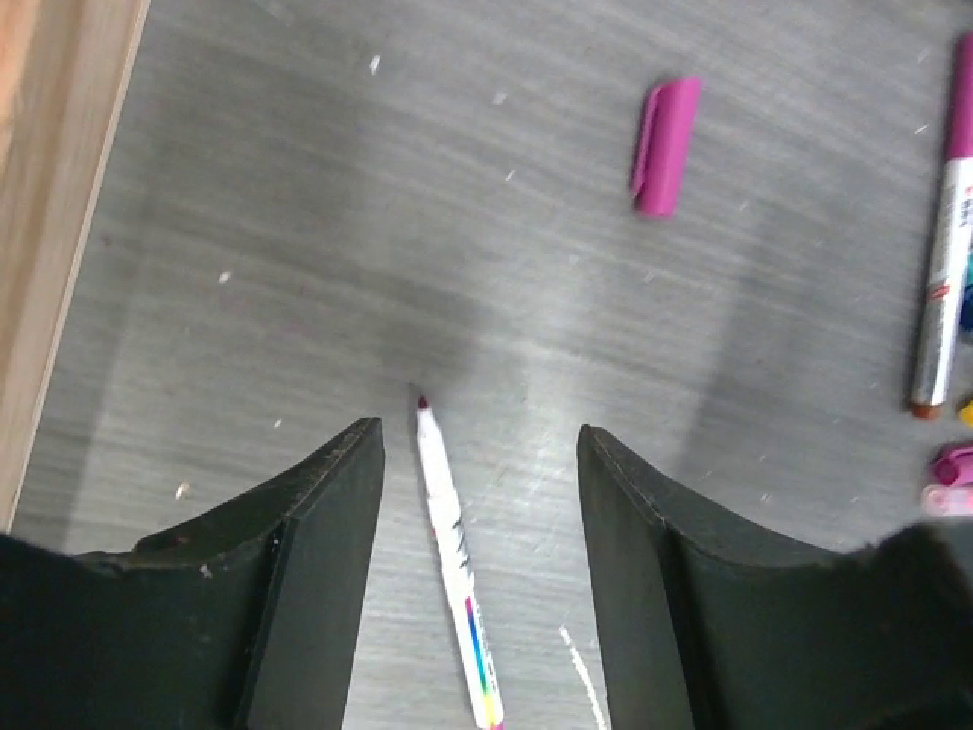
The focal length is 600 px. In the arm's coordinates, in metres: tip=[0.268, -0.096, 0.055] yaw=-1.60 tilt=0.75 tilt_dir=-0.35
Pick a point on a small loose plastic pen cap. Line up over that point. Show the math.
Small loose plastic pen cap: at (665, 145)
Where the gripper would land: (441, 396)
Offset right in the picture: about 0.068 m
Offset up in the picture: about 0.078 m
Picture right, in the arm's axes = (cos(yaw), sin(yaw)) = (cos(-1.60), sin(-1.60)) = (-0.029, -1.000)
Picture up, in the arm's axes = (-sin(yaw), cos(yaw)) = (1.000, -0.029)
Move = offset right * picture right + offset up * picture up = 0.068 * (-0.029, -1.000) + 0.078 * (1.000, -0.029) = (0.076, -0.070) m
Goal = tip + move = (0.268, -0.096) + (0.076, -0.070) = (0.344, -0.166) m
Length of the move = sqrt(0.076^2 + (-0.070)^2) = 0.103 m
Lined up before moving (within 0.02 m)? 0.103 >= 0.02, so no
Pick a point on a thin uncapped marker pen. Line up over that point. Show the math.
Thin uncapped marker pen: at (453, 564)
Where the gripper would land: (441, 396)
Offset right in the picture: about 0.005 m
Offset up in the picture: about -0.061 m
Picture right, in the arm's axes = (cos(yaw), sin(yaw)) = (cos(-1.60), sin(-1.60)) = (-0.029, -1.000)
Picture up, in the arm's axes = (-sin(yaw), cos(yaw)) = (1.000, -0.029)
Move = offset right * picture right + offset up * picture up = 0.005 * (-0.029, -1.000) + (-0.061) * (1.000, -0.029) = (-0.061, -0.003) m
Goal = tip + move = (0.268, -0.096) + (-0.061, -0.003) = (0.207, -0.099) m
Length of the move = sqrt((-0.061)^2 + (-0.003)^2) = 0.061 m
Lined up before moving (within 0.02 m)? 0.061 >= 0.02, so no
